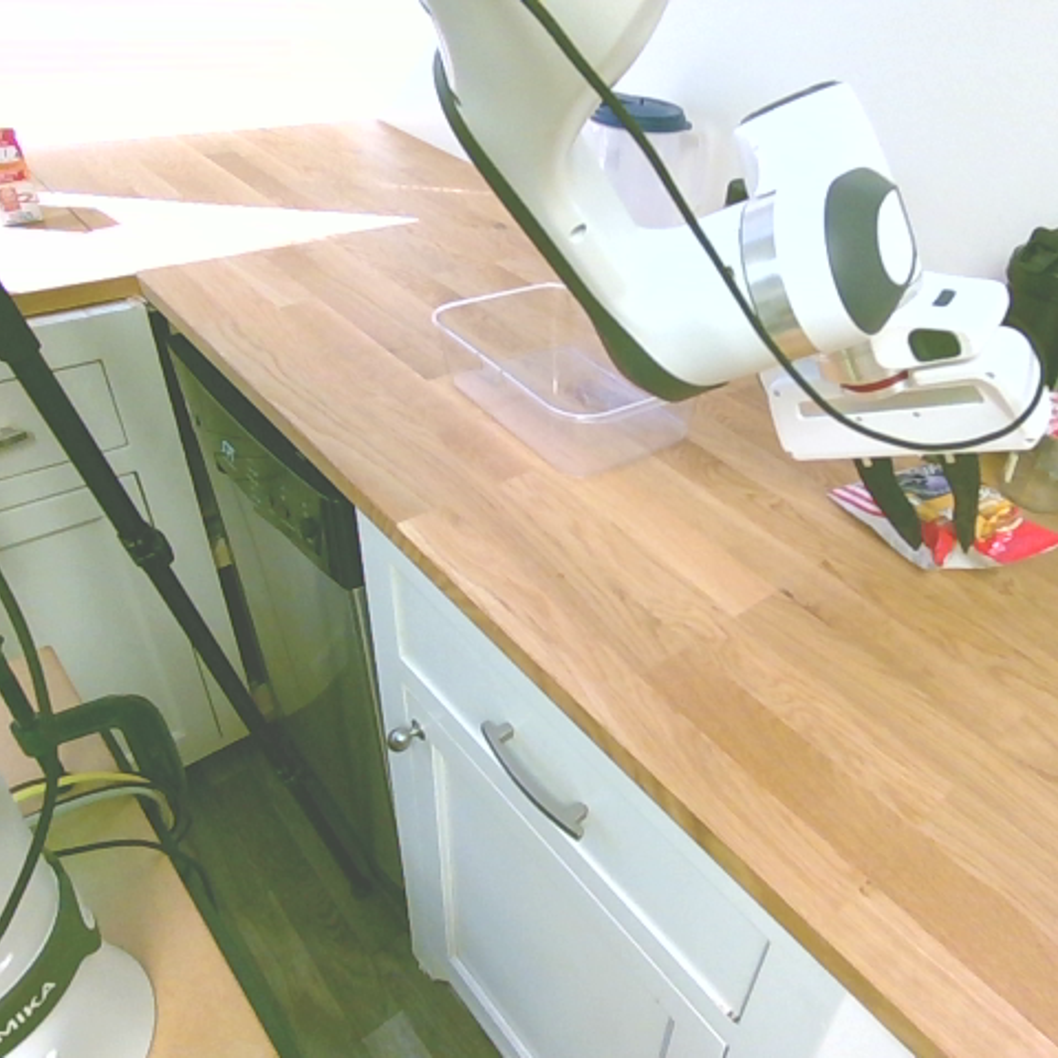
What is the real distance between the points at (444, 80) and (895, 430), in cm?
37.6
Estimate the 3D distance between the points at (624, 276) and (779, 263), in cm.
8.6
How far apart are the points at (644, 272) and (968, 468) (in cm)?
27.3
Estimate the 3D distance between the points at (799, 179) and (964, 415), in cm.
20.3
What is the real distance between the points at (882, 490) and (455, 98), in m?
0.422
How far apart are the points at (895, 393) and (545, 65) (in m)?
0.348
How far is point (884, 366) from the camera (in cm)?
55.7
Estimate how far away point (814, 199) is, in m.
0.444
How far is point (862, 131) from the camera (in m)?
0.504
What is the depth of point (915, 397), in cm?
58.8
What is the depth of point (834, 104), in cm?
49.1
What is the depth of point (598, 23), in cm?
31.4
